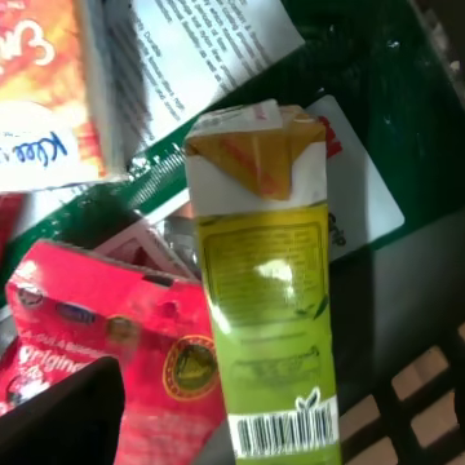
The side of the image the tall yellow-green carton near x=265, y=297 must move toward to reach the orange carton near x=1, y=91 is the left.
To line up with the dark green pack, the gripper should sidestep right.
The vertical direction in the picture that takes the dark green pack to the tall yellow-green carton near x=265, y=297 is down.
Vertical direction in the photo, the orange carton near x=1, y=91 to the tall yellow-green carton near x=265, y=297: down.
